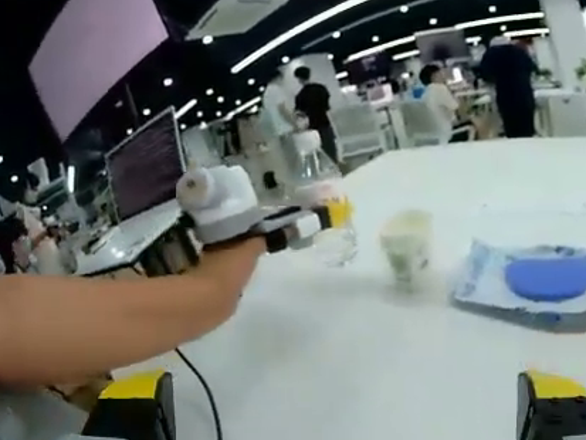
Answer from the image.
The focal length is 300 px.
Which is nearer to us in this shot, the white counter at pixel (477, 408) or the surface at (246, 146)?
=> the white counter at pixel (477, 408)
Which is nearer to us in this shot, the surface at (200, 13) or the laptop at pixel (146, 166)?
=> the laptop at pixel (146, 166)
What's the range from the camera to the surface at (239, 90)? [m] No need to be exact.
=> 5.04 m
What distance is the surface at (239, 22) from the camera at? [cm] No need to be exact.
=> 298 cm
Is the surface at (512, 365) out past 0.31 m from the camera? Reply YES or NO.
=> NO
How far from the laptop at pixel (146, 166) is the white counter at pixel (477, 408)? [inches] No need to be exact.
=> 33 in
